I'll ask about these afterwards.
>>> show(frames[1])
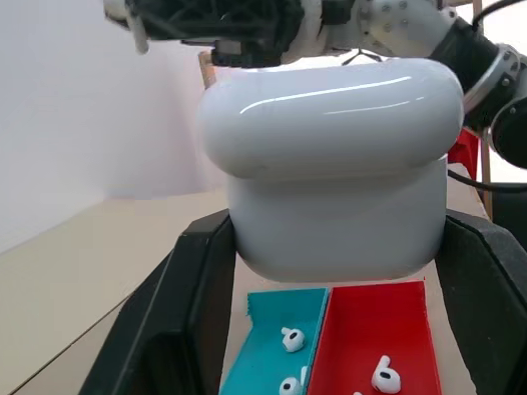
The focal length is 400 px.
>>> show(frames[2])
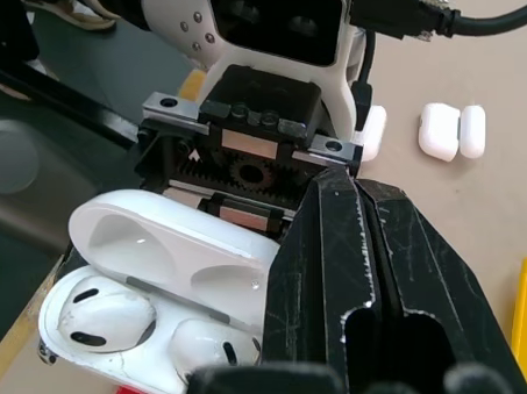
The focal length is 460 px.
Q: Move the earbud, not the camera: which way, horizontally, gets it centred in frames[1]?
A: Left.
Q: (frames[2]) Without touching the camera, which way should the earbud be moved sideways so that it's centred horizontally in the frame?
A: Right.
